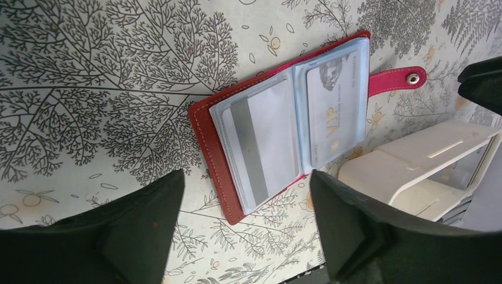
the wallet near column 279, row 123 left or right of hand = right
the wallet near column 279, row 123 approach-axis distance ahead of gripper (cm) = 4
